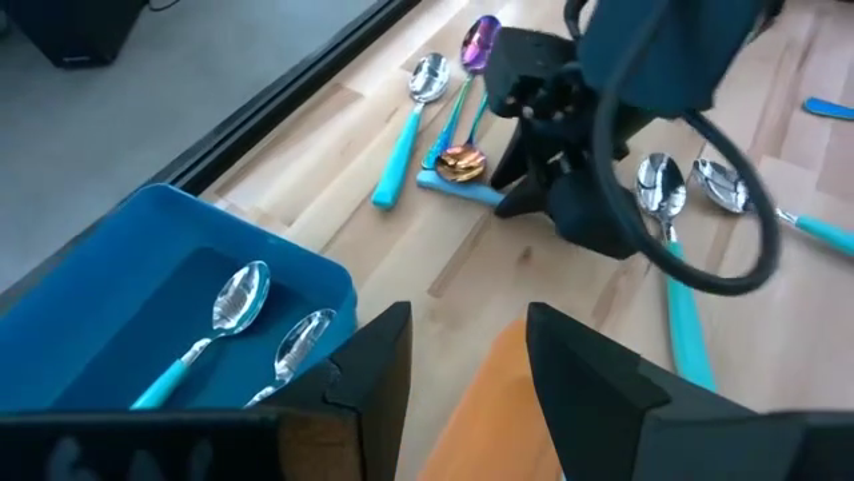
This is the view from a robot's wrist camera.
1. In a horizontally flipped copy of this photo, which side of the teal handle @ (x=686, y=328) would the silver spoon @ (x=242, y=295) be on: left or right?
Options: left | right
right
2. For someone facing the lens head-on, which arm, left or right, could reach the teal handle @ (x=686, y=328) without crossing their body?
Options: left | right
left
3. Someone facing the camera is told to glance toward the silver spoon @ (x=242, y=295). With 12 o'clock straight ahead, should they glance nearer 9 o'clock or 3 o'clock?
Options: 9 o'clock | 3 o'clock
3 o'clock
